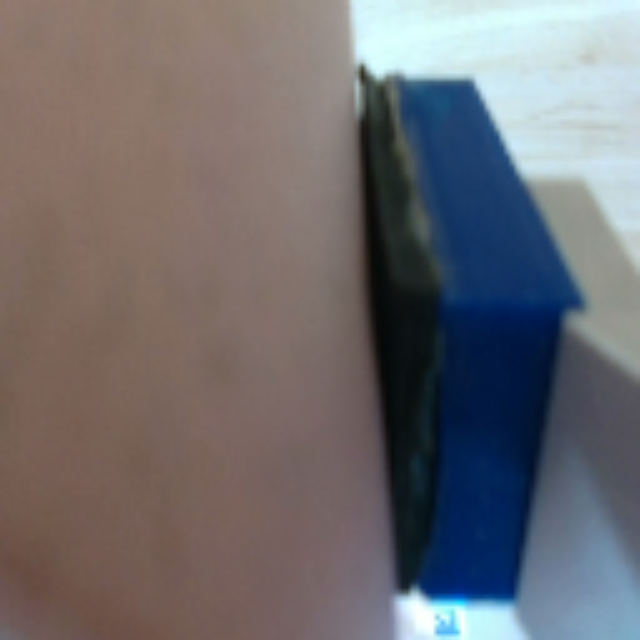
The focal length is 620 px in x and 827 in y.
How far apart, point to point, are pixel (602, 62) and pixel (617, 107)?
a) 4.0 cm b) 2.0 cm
b

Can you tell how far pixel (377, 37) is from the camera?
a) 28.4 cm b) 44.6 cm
a

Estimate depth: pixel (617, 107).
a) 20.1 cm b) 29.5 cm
b

